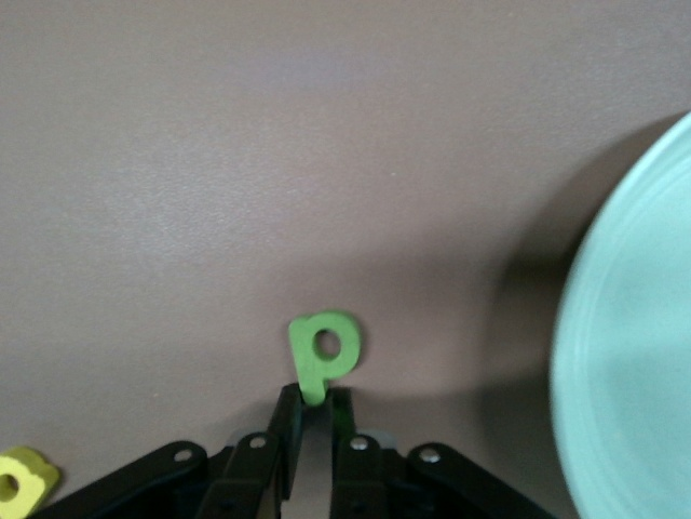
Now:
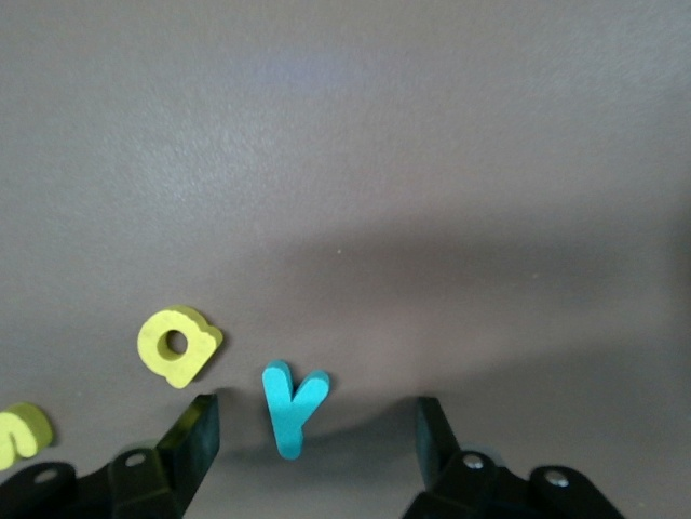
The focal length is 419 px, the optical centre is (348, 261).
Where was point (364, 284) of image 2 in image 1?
[179, 424]
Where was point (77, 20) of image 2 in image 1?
out of view
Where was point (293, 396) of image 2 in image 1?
out of view
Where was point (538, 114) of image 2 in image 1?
[319, 269]
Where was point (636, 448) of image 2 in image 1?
out of view
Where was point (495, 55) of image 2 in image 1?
[277, 220]
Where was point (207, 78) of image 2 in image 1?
[33, 248]
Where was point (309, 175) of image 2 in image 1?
[125, 329]
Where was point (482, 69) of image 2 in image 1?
[266, 233]
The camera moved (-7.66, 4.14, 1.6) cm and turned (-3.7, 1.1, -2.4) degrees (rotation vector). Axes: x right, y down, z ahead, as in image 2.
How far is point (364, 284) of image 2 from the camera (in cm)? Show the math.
Same point in image 1: (179, 424)
Lens distortion: small
With the camera's turn undone = (179, 424) rotated by (3.7, -1.1, 2.4) degrees = (167, 388)
Disparity in x = 167 - 364 = -197 px
Pixels from centre = 167 - 348 = -181 px
Depth = (focal length * move right - pixels from centre * move ahead) / disparity = (419 * (-7.66) - (-181) * 1.6) / (-197) = (-3209.54 - (-289.6)) / (-197) = -2919.94 / (-197) = 14.8 cm
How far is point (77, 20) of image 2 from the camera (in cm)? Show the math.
Same point in image 1: out of view, so can't triangulate
Depth ~ 14.0 cm
